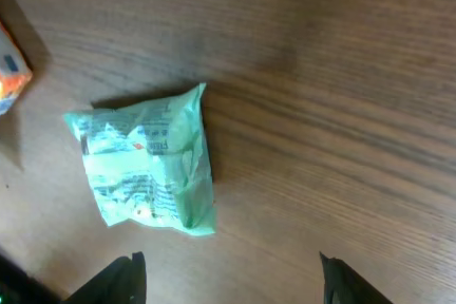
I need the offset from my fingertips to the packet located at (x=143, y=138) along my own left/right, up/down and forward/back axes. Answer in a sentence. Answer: The move is 1.5in left, 0.4in up and 3.0in forward.
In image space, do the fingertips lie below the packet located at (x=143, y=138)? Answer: Yes.
